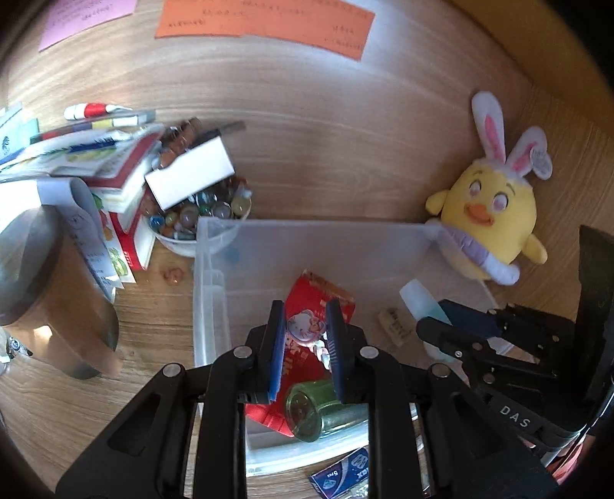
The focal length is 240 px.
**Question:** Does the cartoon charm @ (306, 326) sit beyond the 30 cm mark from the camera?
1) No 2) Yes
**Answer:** 1

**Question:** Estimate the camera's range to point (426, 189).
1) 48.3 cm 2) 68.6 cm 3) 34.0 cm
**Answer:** 3

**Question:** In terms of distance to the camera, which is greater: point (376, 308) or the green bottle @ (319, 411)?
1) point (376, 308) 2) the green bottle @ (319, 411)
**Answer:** 1

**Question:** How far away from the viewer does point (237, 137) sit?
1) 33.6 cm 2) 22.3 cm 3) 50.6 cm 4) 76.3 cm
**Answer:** 2

